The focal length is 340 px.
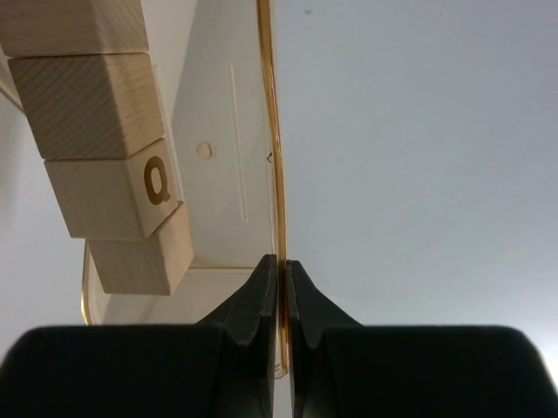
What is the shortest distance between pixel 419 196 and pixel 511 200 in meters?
0.165

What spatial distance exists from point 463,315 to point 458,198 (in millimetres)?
374

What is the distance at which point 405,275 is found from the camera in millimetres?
829

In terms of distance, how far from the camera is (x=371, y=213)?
710 millimetres

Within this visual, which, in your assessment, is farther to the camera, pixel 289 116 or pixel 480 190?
pixel 480 190

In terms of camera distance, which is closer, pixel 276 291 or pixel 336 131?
pixel 276 291

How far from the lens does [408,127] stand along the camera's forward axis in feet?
1.860

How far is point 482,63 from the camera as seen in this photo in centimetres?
48.5

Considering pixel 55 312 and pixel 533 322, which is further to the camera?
pixel 533 322

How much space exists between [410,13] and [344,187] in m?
0.312

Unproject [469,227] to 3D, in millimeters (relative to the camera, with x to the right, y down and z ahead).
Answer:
(375, 30, 694)

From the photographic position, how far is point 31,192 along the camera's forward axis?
0.191 metres

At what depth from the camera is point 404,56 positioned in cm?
49.1

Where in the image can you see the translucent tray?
(265,131)

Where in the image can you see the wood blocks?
(103, 166)

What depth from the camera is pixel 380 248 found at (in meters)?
0.781

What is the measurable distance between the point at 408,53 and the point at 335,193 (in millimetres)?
285

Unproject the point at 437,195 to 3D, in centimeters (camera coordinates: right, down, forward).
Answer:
(29.0, -3.4, 65.3)

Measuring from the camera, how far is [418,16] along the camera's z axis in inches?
17.89
